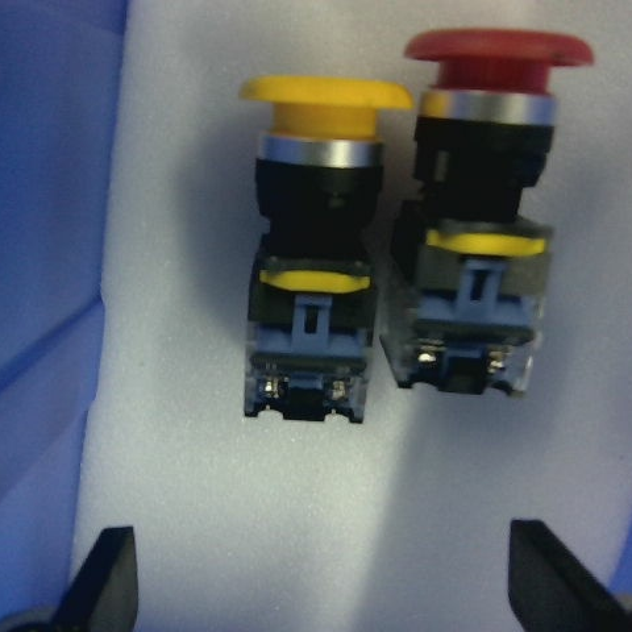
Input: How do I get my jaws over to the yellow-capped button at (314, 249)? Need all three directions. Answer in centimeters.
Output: left: 0.2, then up: 7.6, then back: 0.8
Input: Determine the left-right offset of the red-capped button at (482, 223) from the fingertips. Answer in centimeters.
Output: right: 3.6
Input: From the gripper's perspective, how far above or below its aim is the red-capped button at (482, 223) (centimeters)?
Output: up: 8.2
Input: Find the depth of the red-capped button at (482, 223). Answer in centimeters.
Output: 14.0
